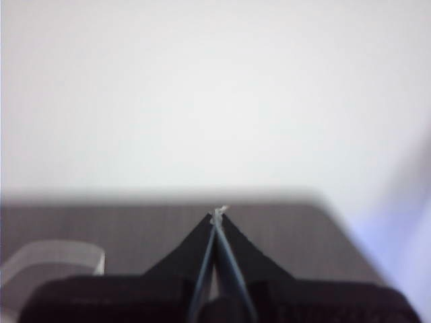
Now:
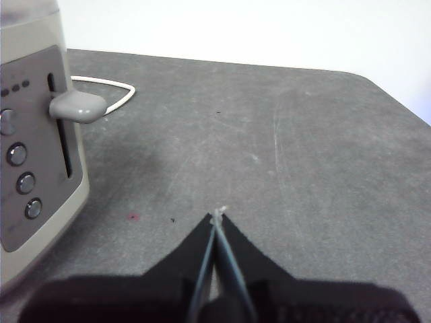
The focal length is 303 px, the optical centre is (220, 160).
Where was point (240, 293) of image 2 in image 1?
on the gripper
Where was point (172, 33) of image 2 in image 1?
[146, 180]
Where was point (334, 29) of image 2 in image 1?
[291, 166]
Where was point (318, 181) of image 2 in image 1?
out of view
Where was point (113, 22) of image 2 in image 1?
[90, 176]
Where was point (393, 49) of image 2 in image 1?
[346, 178]
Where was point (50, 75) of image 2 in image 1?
out of view
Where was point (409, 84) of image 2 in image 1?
[366, 203]
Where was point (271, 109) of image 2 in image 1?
hidden
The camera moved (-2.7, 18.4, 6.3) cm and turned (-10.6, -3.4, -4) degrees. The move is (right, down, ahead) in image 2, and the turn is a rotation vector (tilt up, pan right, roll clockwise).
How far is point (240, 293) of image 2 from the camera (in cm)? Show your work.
In image 1: it moves with the camera, so can't triangulate
Depth by eye ≈ 8.0 cm
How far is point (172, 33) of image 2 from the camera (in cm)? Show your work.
In image 1: (146, 180)
Lens distortion: small
Without the rotation = (146, 180) rotated by (10.6, 3.4, 4) degrees = (165, 119)
Disparity in y = 119 − 33 = 86 px
Pixels from centre = 119 − 160 = -41 px
Depth = (focal length × move down − pixels from centre × move ahead) / disparity = (303 × 18.4 − (-41) × 6.3) / 86 = (5575.2 − (-258.3)) / 86 = 5833.5 / 86 = 67.8 cm
